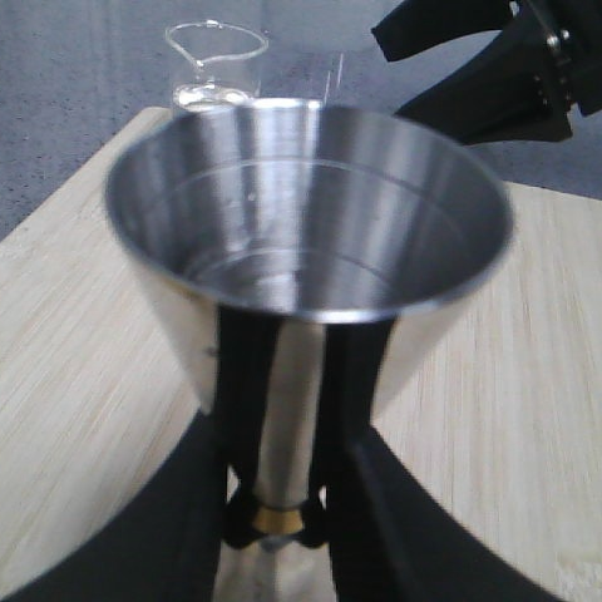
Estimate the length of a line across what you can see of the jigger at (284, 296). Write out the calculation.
True span ≈ 7.4 cm
Opposite edges: (284, 99), (284, 541)
Span in pixels = 541 - 99 = 442 px
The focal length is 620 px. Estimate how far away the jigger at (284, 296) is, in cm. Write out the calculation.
Distance from the camera = focal length * true span / span in pixels = 620 * 7.4 / 442 = 10.4 cm
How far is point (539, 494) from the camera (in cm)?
19.2
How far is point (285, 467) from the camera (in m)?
0.087
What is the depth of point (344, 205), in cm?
9.7
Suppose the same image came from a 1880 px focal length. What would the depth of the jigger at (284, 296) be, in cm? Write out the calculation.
Distance from the camera = focal length * true span / span in pixels = 1880 * 7.4 / 442 = 31.5 cm
